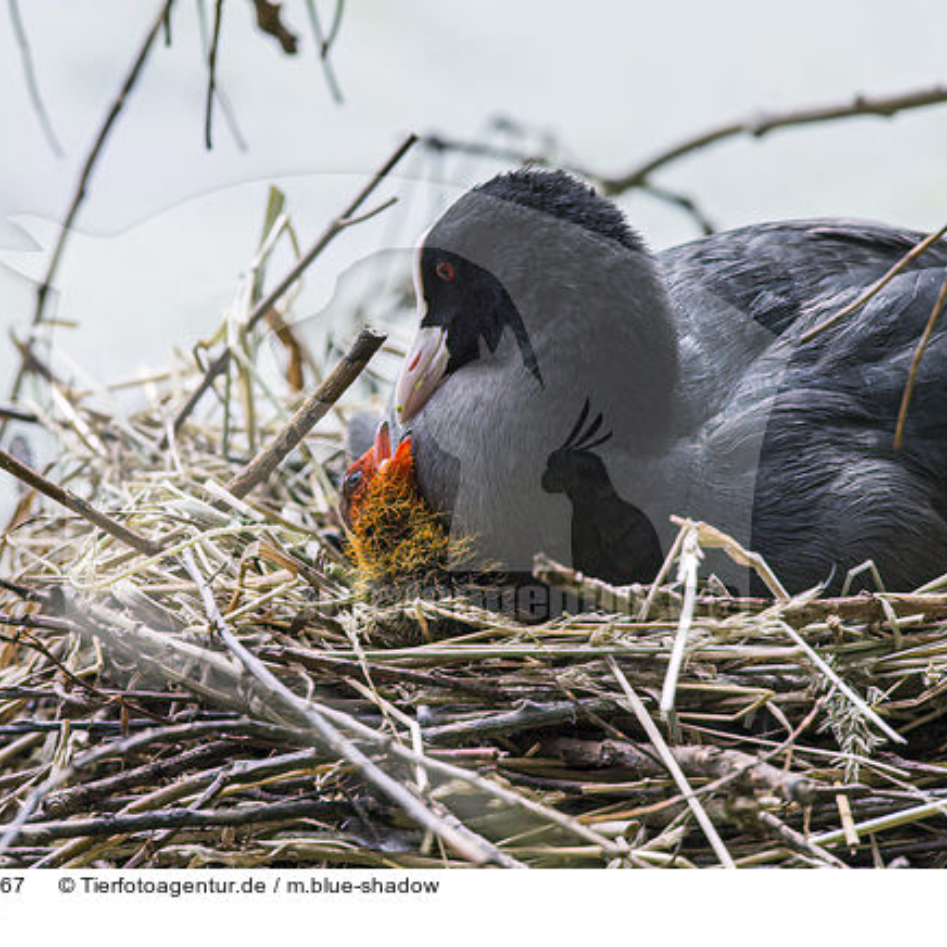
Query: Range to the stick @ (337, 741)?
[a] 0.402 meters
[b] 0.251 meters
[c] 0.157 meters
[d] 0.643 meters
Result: [d] 0.643 meters
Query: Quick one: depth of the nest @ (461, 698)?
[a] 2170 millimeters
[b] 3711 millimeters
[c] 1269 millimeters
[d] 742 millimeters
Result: [d] 742 millimeters
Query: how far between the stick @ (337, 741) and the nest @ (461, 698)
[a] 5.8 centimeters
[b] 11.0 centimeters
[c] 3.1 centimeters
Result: [b] 11.0 centimeters
